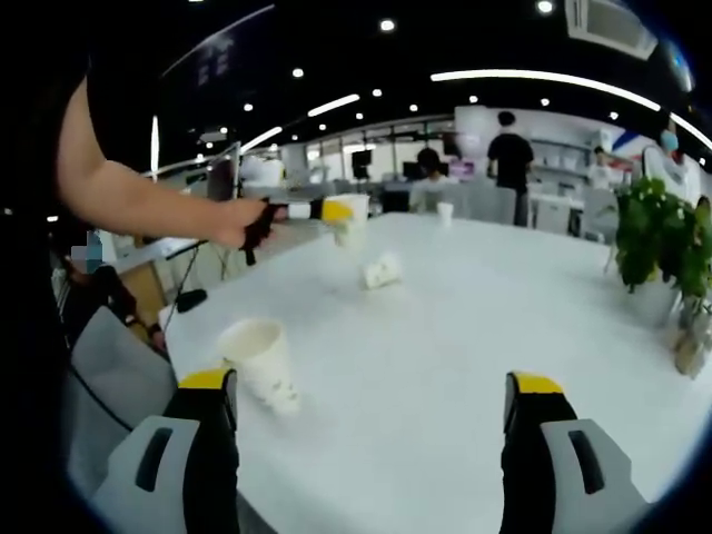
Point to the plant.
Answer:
[656, 239]

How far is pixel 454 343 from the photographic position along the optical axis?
0.326m

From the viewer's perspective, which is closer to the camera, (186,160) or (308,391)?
(308,391)

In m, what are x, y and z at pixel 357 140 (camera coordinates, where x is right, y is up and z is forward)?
(-0.265, 3.268, 5.331)

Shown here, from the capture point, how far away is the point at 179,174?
423.5 cm

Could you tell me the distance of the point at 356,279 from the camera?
0.556m

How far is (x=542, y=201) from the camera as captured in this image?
205.3 centimetres

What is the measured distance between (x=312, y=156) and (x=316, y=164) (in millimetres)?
257

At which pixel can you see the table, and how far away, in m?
(445, 334), 0.347 m

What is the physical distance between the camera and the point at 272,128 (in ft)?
15.817

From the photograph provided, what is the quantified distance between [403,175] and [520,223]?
11.889 ft

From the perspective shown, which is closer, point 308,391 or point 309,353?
point 308,391

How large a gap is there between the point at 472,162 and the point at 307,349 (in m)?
3.155

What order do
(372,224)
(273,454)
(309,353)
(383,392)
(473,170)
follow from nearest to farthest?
1. (273,454)
2. (383,392)
3. (309,353)
4. (372,224)
5. (473,170)

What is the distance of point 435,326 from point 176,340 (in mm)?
506

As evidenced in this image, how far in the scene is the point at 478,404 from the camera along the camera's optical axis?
0.721 feet

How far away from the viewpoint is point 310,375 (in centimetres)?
29.1

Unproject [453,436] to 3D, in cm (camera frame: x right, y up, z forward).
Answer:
(8.9, -17.4, 18.8)

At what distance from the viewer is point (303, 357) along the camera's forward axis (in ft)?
1.061
